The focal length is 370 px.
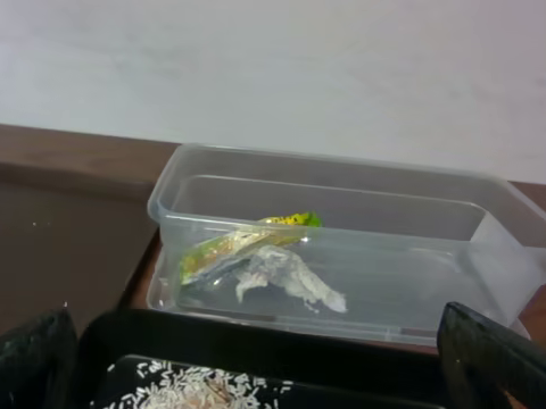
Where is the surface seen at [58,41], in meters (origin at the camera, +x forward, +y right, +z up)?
(0.526, -0.320, 0.244)

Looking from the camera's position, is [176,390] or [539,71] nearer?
[176,390]

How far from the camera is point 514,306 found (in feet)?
1.028

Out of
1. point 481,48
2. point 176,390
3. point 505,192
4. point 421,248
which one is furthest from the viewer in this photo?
point 481,48

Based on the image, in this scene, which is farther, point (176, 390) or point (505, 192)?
point (505, 192)

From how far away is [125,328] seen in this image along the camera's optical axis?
0.821 feet

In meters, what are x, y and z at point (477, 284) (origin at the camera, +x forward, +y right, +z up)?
(0.298, 0.159, -0.063)

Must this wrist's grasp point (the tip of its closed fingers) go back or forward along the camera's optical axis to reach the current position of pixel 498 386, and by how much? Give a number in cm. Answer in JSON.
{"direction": "back", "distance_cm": 2.3}

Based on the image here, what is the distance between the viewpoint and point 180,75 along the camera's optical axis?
0.549 m

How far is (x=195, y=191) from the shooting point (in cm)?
36.2

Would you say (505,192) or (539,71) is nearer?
(505,192)

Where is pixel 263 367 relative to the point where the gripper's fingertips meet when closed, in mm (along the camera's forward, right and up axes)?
(164, -1, -80)

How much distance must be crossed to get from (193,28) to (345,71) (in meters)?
0.225

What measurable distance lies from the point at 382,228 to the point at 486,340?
331 mm

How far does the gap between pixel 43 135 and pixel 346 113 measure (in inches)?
19.04

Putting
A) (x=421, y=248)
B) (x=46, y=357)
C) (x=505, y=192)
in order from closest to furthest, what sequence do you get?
(x=46, y=357) → (x=421, y=248) → (x=505, y=192)

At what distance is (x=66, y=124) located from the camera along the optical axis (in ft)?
1.943

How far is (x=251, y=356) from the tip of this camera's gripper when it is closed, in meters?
0.176

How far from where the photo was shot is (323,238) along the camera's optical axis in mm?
269

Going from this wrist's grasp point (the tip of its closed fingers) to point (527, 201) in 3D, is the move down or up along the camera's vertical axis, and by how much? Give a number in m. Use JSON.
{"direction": "up", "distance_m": 0.037}

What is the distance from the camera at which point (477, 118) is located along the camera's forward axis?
1.884 ft

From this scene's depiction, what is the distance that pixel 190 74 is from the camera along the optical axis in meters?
0.548

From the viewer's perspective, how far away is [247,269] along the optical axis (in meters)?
0.300

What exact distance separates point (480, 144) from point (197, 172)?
469 millimetres

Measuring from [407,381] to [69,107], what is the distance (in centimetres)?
59.9

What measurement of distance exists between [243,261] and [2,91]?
54.4cm

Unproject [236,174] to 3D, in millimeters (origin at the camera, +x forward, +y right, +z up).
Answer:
(364, -37, 30)
